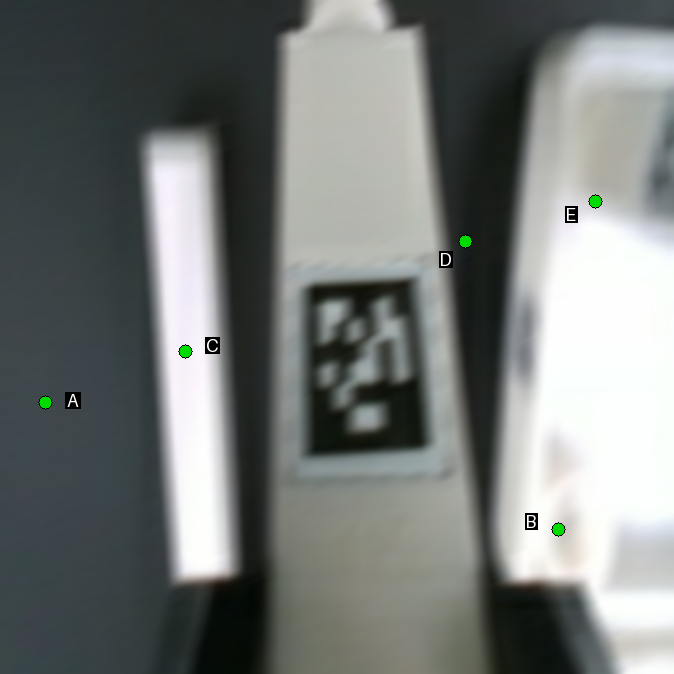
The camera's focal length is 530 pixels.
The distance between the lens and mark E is 240 mm.
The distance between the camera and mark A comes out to 243 mm.
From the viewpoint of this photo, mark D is 242 mm away.
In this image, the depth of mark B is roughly 249 mm.
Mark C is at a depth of 219 mm.
